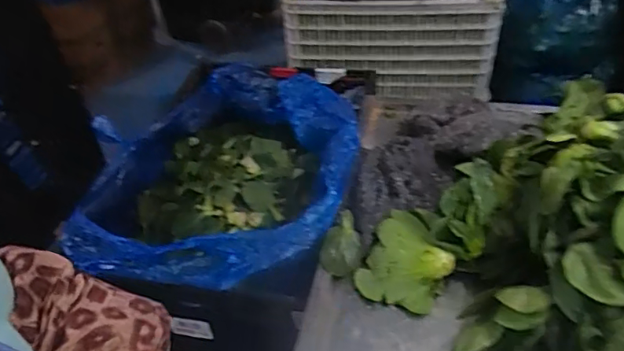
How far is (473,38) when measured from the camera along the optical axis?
5.061 feet

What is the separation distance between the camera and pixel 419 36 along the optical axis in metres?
1.546

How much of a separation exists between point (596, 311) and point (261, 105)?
74.0 cm

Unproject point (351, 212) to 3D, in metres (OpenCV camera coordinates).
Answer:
(0.053, 0.050, 0.719)

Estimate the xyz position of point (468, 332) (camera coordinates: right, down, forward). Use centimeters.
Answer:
(17.0, 17.1, 58.5)

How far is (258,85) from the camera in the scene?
1.060 m

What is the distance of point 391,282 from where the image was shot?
64.9 centimetres

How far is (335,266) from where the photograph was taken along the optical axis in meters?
0.672

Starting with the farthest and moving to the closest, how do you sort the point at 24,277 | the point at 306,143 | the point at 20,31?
the point at 20,31 > the point at 306,143 > the point at 24,277

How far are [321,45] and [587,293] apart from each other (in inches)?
47.56

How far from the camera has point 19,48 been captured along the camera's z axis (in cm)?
159.4

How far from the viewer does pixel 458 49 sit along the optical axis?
5.165 ft

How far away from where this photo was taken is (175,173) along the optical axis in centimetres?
100.7

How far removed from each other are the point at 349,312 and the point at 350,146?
0.849 feet

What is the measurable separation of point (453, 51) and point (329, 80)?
61.5 centimetres

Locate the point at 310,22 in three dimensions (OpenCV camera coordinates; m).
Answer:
(-0.003, -0.432, 1.519)

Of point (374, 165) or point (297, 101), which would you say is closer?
point (374, 165)

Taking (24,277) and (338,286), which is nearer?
(24,277)

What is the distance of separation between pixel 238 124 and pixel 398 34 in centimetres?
64.6

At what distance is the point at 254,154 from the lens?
1002 mm

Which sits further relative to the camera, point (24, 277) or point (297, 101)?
point (297, 101)

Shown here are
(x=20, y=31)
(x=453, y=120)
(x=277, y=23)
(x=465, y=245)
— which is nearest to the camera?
(x=465, y=245)

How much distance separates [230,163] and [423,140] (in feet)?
1.234
